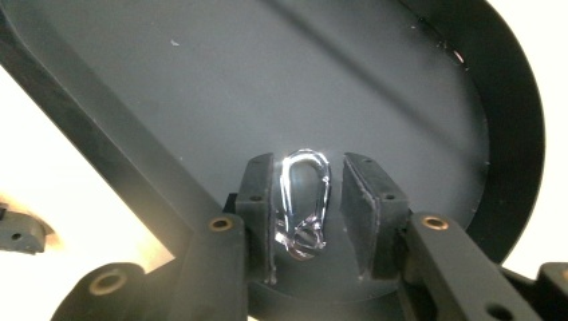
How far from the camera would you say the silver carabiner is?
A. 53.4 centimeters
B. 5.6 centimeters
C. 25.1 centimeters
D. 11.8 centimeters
D. 11.8 centimeters
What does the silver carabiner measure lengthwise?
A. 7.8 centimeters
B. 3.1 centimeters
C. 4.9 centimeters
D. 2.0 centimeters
C. 4.9 centimeters
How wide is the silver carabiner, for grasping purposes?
1.8 centimeters
